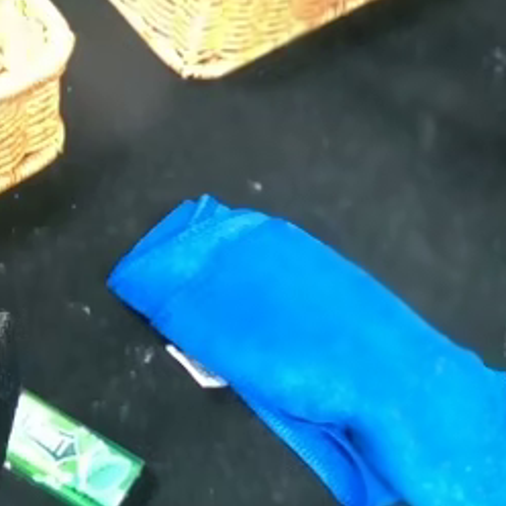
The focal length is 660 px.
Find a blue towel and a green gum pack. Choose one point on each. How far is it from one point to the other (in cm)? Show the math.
Blue towel: at (345, 382), depth ≈ 26.9 cm
Green gum pack: at (70, 460), depth ≈ 26.6 cm
Difference across the image ≈ 11.6 cm
Depth difference = 26.9 - 26.6 = 0.3 cm
Total distance = √(difference across the image² + depth difference²) = √(11.6² + 0.3²) = 11.6 cm
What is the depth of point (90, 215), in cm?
33.5
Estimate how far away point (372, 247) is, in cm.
36.4
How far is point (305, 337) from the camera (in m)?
0.279
